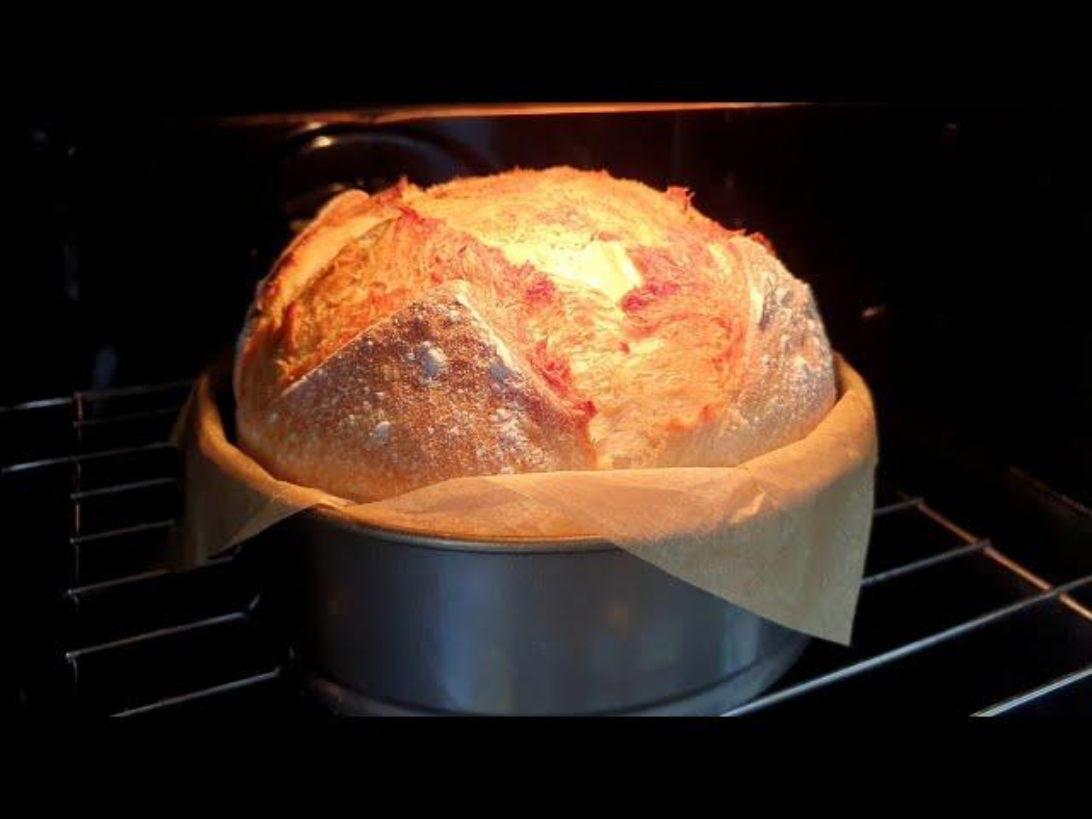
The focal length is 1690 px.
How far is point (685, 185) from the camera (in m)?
0.691
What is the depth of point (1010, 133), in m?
0.685
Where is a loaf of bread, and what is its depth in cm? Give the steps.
Location: (521, 336)
Opposite edges: (239, 347), (818, 326)
Apparent size = sqrt((818 - 239)^2 + (347 - 326)^2) = 579 px
True size ≈ 21.1 cm
Distance = focal length * true size / apparent size = 1690 * 21.1 / 579 = 61.6 cm
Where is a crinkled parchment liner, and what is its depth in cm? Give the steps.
Location: (640, 512)
Opposite edges: (190, 482), (871, 522)
Apparent size = sqrt((871 - 190)^2 + (522 - 482)^2) = 682 px
True size ≈ 23.2 cm
Distance = focal length * true size / apparent size = 1690 * 23.2 / 682 = 57.5 cm
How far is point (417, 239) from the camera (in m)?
0.637
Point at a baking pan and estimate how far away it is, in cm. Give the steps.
Location: (507, 627)
Opposite edges: (267, 596), (794, 657)
Apparent size = sqrt((794 - 267)^2 + (657 - 596)^2) = 531 px
True size ≈ 18.3 cm
Distance = focal length * true size / apparent size = 1690 * 18.3 / 531 = 58.2 cm
